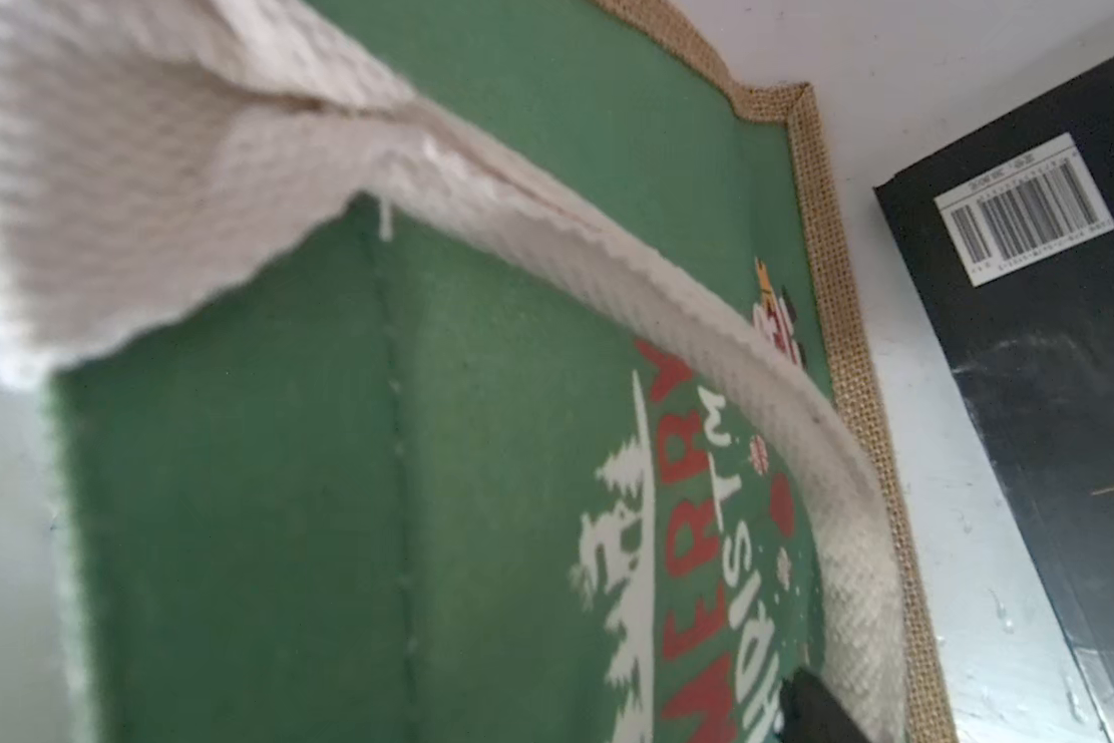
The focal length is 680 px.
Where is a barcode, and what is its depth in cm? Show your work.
Position in the image: (1020, 214)
Opposite edges: (1002, 167), (1045, 256)
Size in the image = sqrt((1045 - 1002)^2 + (256 - 167)^2) = 99 px
Real size ≈ 2.8 cm
Distance from the camera = focal length * real size / size in the image = 680 * 2.8 / 99 = 19.2 cm
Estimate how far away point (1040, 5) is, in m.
0.21
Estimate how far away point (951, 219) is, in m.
0.21
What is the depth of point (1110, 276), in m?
0.19
